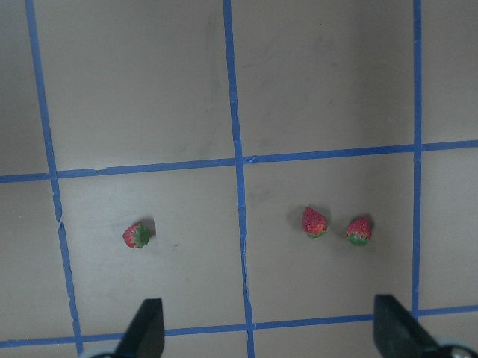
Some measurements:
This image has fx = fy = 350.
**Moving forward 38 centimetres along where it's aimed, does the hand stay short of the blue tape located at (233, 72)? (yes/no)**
No

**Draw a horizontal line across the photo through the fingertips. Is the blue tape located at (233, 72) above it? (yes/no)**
Yes

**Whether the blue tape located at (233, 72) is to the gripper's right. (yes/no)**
No

